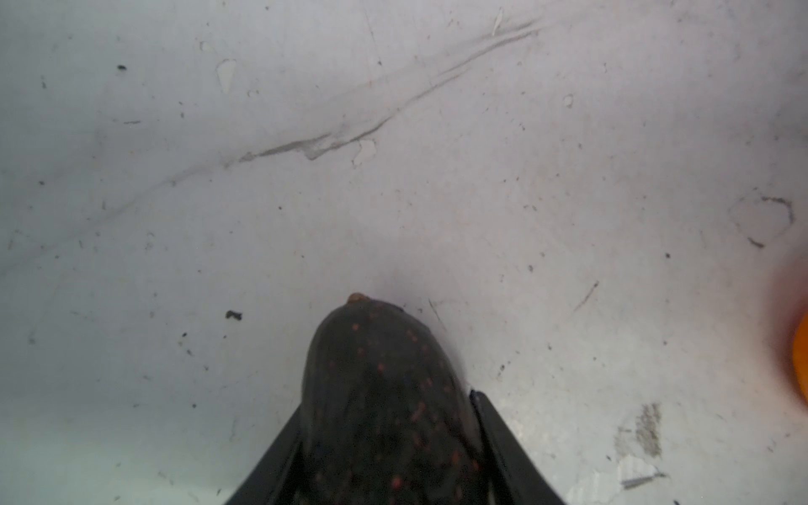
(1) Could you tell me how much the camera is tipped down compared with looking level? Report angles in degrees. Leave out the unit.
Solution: 87
